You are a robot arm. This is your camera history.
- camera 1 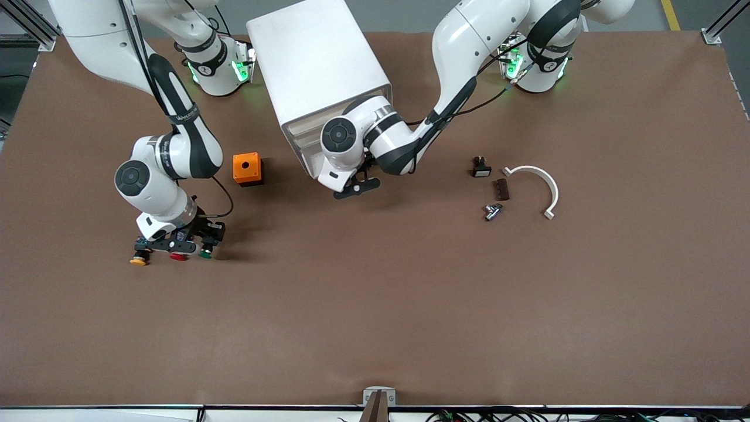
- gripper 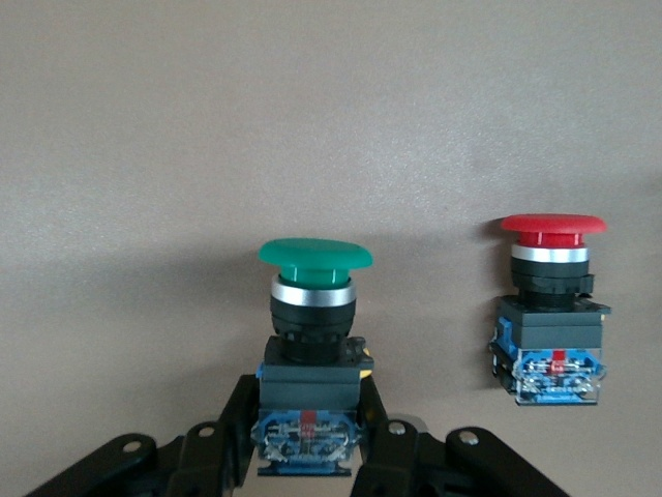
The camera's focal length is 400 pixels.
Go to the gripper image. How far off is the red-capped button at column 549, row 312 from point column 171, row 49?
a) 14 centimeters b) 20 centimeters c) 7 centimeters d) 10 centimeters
b) 20 centimeters
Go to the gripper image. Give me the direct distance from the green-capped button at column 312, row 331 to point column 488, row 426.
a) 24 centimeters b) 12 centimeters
b) 12 centimeters
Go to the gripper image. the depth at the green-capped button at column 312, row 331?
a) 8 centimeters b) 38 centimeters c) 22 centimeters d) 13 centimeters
d) 13 centimeters
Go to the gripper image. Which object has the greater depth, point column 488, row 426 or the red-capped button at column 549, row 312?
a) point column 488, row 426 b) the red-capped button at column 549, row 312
a) point column 488, row 426
